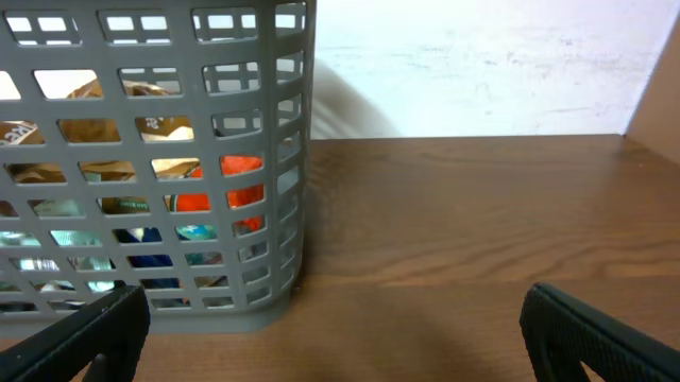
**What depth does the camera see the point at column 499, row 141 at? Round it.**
about 24 in

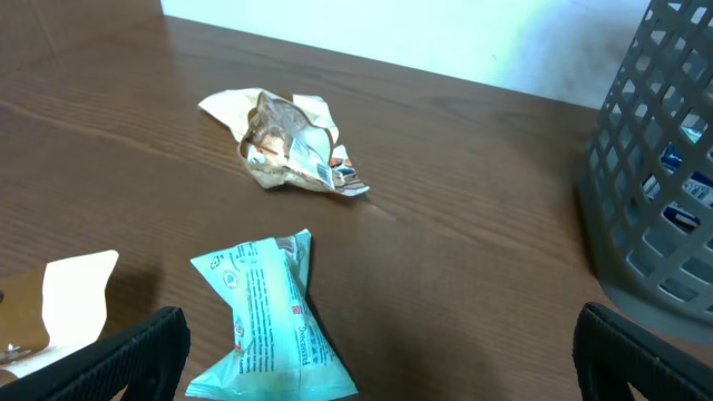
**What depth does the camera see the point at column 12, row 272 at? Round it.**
about 10 in

